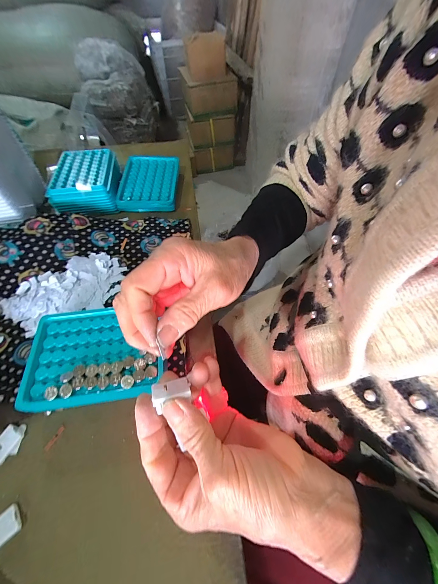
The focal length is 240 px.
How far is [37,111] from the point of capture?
1372 millimetres

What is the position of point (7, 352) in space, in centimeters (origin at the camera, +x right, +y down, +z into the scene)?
(-23.7, 6.8, 27.1)

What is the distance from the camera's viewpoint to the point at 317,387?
0.197 metres

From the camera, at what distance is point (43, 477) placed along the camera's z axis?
21.6cm

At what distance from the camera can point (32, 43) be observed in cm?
124.5

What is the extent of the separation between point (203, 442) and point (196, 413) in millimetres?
17

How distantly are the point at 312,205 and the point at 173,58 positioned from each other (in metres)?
2.644

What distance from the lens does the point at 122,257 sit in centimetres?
34.9

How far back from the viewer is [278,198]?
30.3 cm

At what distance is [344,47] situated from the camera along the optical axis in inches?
35.45

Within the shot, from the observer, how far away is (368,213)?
7.01 inches

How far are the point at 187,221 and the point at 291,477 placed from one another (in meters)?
0.350

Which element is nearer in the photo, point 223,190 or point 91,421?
point 91,421

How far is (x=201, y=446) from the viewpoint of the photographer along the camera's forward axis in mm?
151

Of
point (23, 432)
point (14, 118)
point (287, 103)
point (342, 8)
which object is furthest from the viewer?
point (14, 118)

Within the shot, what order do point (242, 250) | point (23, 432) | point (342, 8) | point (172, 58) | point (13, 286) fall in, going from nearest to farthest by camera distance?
point (242, 250), point (23, 432), point (13, 286), point (342, 8), point (172, 58)

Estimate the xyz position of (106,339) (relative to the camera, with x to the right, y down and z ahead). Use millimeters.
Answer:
(-118, 50, 255)

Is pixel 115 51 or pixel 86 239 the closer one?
pixel 86 239

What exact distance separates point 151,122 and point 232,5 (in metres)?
1.234

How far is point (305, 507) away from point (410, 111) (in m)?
0.258

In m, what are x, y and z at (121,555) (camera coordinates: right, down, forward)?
(-0.077, 0.208, 0.191)

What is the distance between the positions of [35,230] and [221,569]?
1.352 feet

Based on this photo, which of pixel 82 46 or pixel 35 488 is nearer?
pixel 35 488
